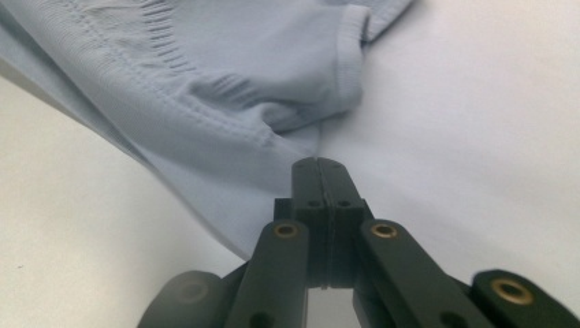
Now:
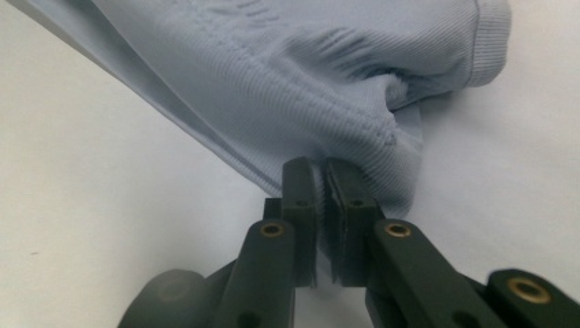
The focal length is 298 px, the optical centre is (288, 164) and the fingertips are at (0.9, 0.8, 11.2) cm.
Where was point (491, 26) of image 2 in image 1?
[347, 65]
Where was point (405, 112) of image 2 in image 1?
[303, 130]
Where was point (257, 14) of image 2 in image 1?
[179, 66]
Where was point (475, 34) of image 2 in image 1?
[335, 72]
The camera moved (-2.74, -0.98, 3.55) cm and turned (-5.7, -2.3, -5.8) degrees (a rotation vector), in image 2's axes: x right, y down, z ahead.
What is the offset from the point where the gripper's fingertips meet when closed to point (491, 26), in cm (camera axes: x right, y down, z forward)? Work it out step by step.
In image 1: (347, 65)
Lens distortion: small
Corrected for the turn = (347, 65) rotated by (5.7, 2.3, 5.8) degrees = (374, 37)
Shift in x = 374 − 491 = -117 px
Pixels from centre = 374 − 288 = 86 px
Depth = (focal length × move right − pixels from centre × move ahead) ÷ shift = (298 × (-2.74) − 86 × 3.55) ÷ (-117) = (-816.52 − 305.3) ÷ (-117) = -1121.82 ÷ (-117) = 9.6 cm
Right of the camera = (x − centre x) × depth ÷ focal length = (491 − 288) × 9.6 ÷ 298 = 6.5 cm
Down from the camera = (y − centre y) × depth ÷ focal length = (26 − 164) × 9.6 ÷ 298 = -4.4 cm
From the fingertips = (right, down, depth) − fingertips = (6.5, -4.4, 9.6) − (0.9, 0.8, 11.2) = (5.6, -5.2, -1.6) cm
Between the fingers? no
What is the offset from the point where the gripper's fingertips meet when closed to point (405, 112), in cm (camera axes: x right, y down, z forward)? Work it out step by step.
In image 1: (303, 130)
Lens distortion: small
Corrected for the turn = (303, 130) rotated by (5.7, 2.3, 5.8) degrees = (320, 102)
Shift in x = 320 − 405 = -85 px
Pixels from centre = 320 − 288 = 32 px
Depth = (focal length × move right − pixels from centre × move ahead) ÷ shift = (298 × (-2.74) − 32 × 3.55) ÷ (-85) = (-816.52 − 113.6) ÷ (-85) = -930.12 ÷ (-85) = 10.9 cm
Right of the camera = (x − centre x) × depth ÷ focal length = (405 − 288) × 10.9 ÷ 298 = 4.3 cm
Down from the camera = (y − centre y) × depth ÷ focal length = (112 − 164) × 10.9 ÷ 298 = -1.9 cm
From the fingertips = (right, down, depth) − fingertips = (4.3, -1.9, 10.9) − (0.9, 0.8, 11.2) = (3.4, -2.7, -0.3) cm
Between the fingers? no
